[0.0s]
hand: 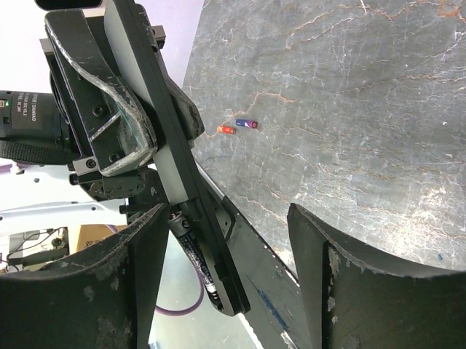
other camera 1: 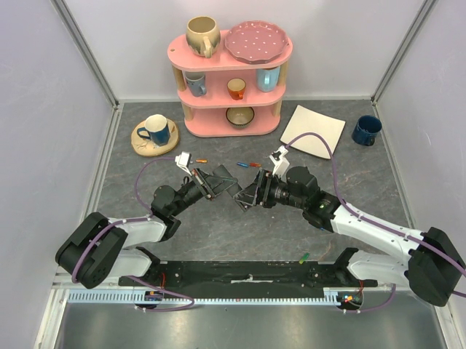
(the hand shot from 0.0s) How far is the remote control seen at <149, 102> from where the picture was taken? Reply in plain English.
The remote control seen at <149, 102> is at a depth of 0.121 m.
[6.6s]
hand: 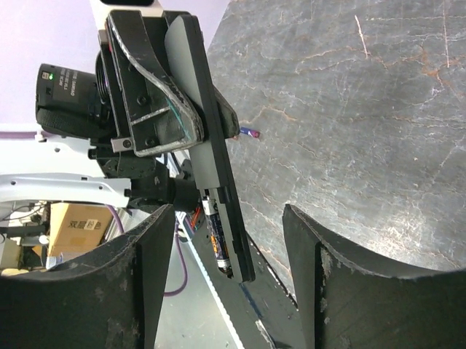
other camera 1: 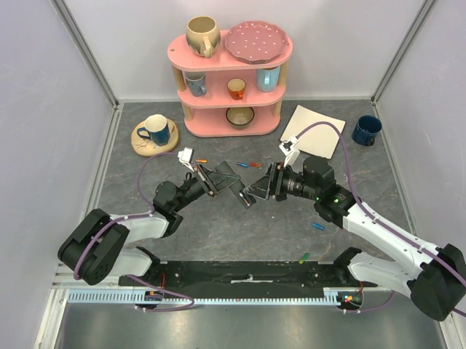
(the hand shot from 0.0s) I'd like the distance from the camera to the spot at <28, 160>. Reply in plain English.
Along the camera's viewing axis, the spot at <28, 160> is 0.249 m out.
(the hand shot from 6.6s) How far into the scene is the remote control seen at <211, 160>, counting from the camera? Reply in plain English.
The remote control seen at <211, 160> has a depth from the camera of 0.152 m.
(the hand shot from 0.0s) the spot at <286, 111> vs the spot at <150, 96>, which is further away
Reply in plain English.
Seen from the camera, of the spot at <286, 111> and the spot at <150, 96> the further one is the spot at <286, 111>.
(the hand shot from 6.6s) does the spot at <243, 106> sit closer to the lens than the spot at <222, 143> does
no
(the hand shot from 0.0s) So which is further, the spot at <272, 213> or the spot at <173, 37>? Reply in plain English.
Seen from the camera, of the spot at <272, 213> and the spot at <173, 37> the further one is the spot at <173, 37>.
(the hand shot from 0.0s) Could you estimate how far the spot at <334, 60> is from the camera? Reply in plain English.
The photo places the spot at <334, 60> at a depth of 0.311 m.
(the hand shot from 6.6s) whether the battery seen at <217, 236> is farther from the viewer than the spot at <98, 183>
no
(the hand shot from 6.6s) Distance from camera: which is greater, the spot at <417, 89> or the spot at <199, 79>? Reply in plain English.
Looking at the spot at <417, 89> and the spot at <199, 79>, the one further back is the spot at <417, 89>.
